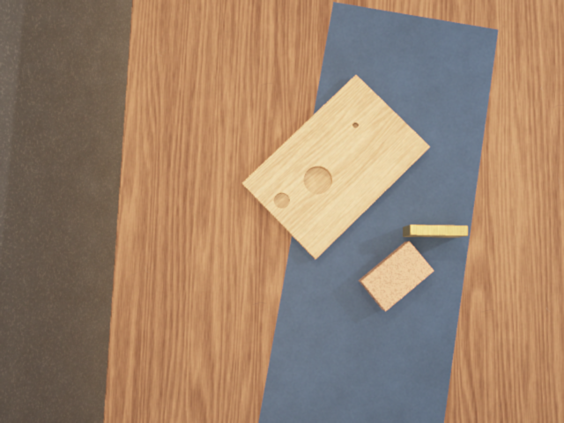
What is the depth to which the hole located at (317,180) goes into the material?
13 mm.
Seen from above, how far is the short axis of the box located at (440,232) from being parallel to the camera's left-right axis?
87°.
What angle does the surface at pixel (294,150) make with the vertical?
90°.
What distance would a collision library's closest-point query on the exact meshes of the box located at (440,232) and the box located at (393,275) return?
7 mm.
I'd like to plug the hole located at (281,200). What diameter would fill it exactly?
21 mm.
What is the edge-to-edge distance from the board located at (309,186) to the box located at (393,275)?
60 mm.
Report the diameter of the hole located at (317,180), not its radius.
38 mm.
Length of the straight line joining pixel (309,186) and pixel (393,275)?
162 mm.
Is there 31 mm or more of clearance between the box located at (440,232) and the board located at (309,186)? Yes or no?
Yes.
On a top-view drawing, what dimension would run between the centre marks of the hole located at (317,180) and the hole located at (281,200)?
56 mm.
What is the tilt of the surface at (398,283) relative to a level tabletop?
0°.
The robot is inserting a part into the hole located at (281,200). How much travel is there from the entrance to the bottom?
9 mm.
